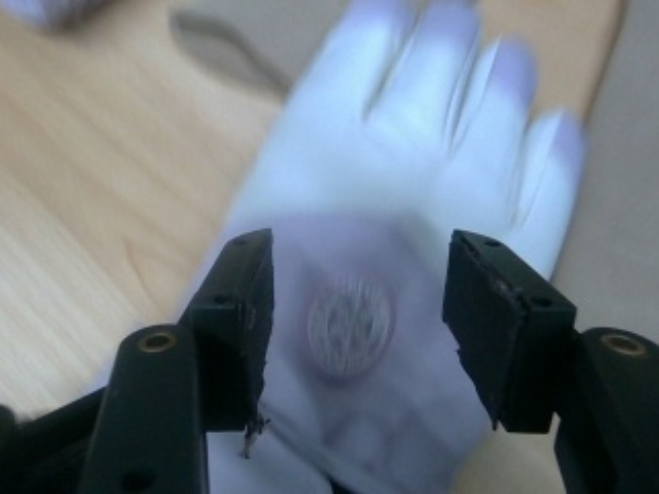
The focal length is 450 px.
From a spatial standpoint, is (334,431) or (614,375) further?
(334,431)

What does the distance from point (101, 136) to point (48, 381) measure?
9.5 cm

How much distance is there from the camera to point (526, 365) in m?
0.072

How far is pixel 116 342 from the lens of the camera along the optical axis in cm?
15.4

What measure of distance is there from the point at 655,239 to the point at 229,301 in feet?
0.557

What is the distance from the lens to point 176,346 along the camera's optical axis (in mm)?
67

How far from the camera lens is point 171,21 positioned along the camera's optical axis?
198 mm

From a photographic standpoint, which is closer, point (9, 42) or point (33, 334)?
point (33, 334)

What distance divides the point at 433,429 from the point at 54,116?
184 millimetres

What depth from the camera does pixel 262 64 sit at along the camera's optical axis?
0.194 m

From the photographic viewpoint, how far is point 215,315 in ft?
0.230

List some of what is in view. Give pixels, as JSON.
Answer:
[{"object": "round emblem", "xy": [349, 322]}]

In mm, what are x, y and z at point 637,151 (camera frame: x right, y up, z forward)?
(122, 38, 180)

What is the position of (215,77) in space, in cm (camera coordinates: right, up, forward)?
(-4.9, 7.3, 19.0)

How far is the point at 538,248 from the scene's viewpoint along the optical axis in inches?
5.28

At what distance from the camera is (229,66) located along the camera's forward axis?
7.56 inches

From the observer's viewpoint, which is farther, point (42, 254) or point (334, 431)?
point (42, 254)

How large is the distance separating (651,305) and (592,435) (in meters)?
0.128
